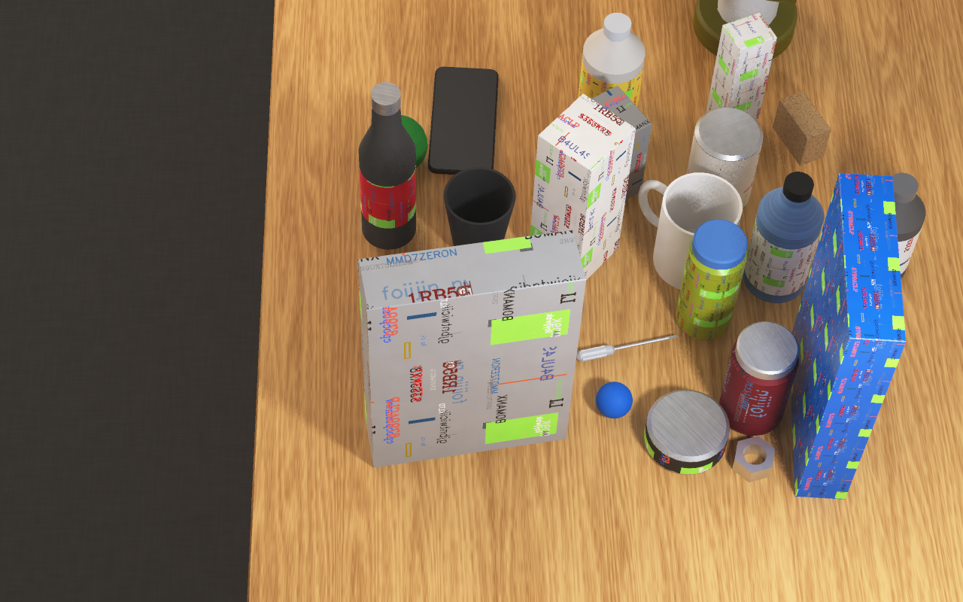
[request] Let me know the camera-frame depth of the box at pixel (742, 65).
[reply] 2.10 m
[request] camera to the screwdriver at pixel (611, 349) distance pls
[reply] 2.06 m
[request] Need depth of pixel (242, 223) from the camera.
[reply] 3.10 m
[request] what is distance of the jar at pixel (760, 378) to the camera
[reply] 1.92 m
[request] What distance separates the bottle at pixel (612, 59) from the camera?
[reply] 2.14 m
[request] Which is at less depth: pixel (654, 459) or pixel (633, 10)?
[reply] Pixel (654, 459)
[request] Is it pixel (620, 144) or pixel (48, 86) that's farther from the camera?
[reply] Pixel (48, 86)
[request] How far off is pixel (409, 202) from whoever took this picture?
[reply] 2.08 m
